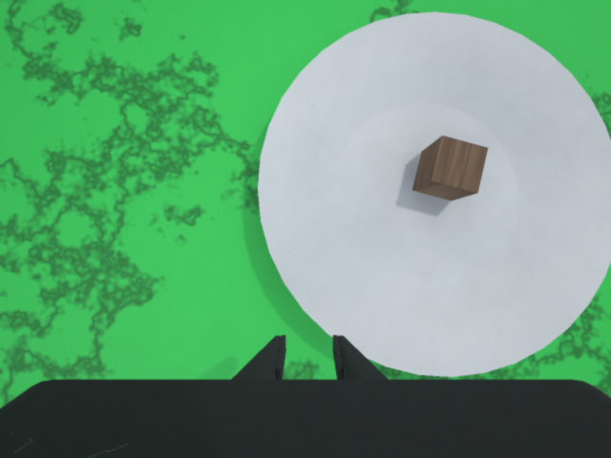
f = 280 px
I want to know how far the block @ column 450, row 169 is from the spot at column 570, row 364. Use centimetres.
15.8 cm or so.

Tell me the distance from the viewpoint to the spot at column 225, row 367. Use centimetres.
18.0 cm, roughly.

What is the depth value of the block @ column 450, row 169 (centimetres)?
Looks like 16.1 cm.

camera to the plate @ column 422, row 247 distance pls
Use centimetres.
Somewhere near 18.5 cm.

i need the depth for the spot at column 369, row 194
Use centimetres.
Depth: 18.6 cm.

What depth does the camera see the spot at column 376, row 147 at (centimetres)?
That's 18.8 cm.

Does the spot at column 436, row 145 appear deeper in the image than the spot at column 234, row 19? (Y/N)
N

